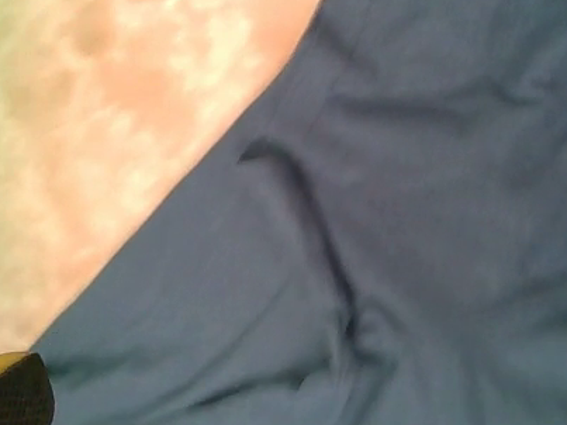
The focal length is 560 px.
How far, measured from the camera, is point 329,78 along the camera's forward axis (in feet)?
0.837

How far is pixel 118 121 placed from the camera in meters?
0.325

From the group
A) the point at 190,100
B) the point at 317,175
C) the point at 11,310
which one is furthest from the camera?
the point at 11,310

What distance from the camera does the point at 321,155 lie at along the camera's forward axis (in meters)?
0.262

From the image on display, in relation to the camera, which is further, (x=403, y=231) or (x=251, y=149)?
(x=251, y=149)

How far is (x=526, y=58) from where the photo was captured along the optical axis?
0.694ft

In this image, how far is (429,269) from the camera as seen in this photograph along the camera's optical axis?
0.794ft

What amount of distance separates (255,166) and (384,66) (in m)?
0.083

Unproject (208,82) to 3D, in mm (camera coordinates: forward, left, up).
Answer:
(290, 39, 69)

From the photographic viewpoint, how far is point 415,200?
0.242 metres

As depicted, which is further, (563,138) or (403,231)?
(403,231)

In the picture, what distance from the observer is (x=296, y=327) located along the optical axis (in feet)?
0.916

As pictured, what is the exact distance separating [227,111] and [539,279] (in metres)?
0.168

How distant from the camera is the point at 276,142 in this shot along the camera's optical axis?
274 millimetres

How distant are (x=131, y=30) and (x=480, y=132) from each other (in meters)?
0.203

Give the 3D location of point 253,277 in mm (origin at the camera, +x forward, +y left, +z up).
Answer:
(289, 15, -33)

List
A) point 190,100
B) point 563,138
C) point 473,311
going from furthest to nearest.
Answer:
point 190,100 → point 473,311 → point 563,138

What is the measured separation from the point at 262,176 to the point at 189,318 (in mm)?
93

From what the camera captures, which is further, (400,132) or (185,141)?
(185,141)

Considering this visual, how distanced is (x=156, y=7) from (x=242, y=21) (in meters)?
0.058

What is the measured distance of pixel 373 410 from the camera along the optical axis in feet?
0.862

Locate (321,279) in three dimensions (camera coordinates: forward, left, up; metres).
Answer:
(0.269, -0.019, -0.032)

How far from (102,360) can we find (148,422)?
0.156 feet
